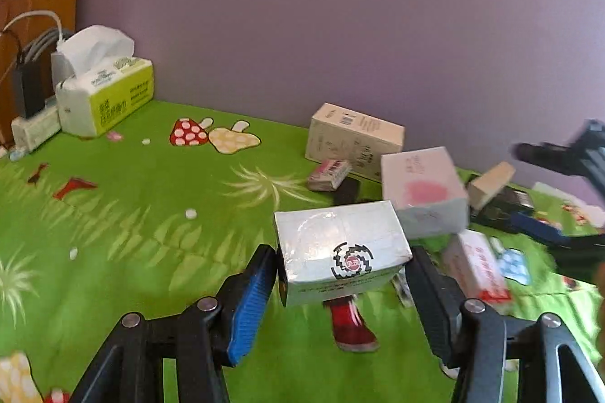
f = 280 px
Jaw opening for the pink-and-white box seen at (x=423, y=190)?
[1] 2.6 inches [2] 5.0 inches [3] 9.7 inches
1
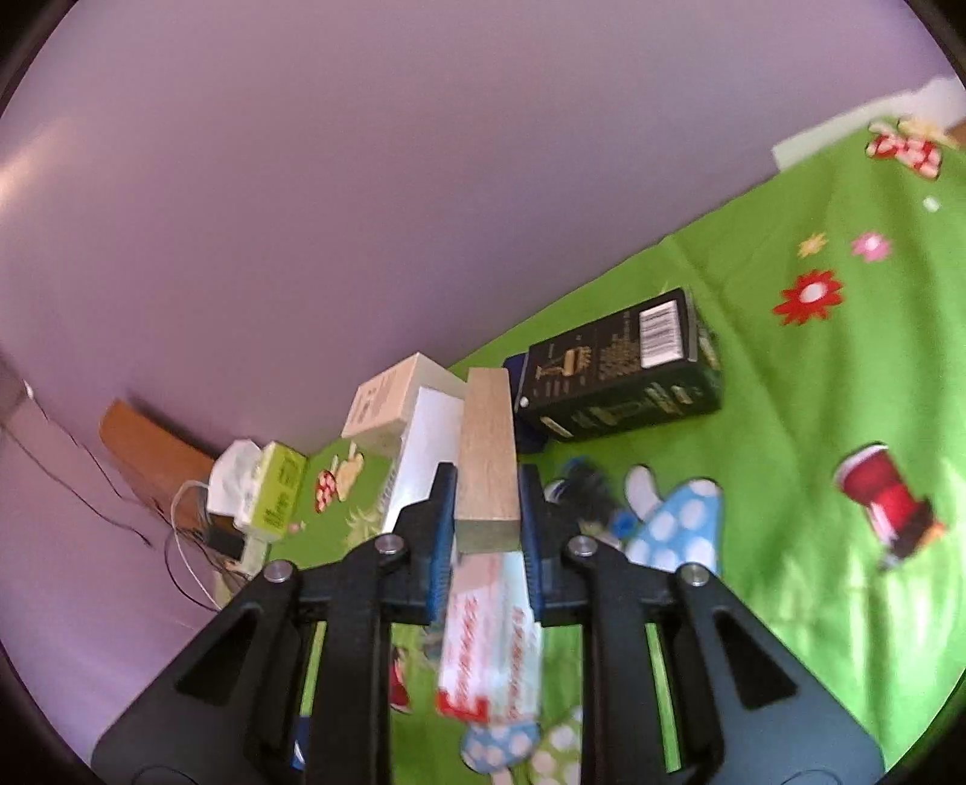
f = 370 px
Jaw opening for the wooden block seen at (x=488, y=453)?
0.8 inches.
